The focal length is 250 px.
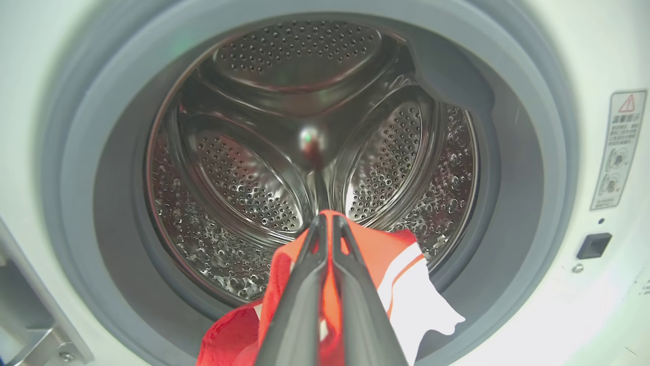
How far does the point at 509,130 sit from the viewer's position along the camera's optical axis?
127mm

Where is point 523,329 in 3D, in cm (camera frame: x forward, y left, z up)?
(19.2, -16.1, -11.0)

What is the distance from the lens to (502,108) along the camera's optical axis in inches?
4.76

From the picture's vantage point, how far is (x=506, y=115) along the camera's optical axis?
0.122m

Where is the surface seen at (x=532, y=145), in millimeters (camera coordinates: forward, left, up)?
(121, -106, 24)

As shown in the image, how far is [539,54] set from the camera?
0.098 metres

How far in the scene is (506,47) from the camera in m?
0.100

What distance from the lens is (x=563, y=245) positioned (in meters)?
0.156

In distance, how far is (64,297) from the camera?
144 millimetres

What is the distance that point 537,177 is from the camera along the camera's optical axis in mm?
131

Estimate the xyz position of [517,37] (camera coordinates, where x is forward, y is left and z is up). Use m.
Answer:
(0.097, -0.079, 0.064)

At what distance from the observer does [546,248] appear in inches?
5.95
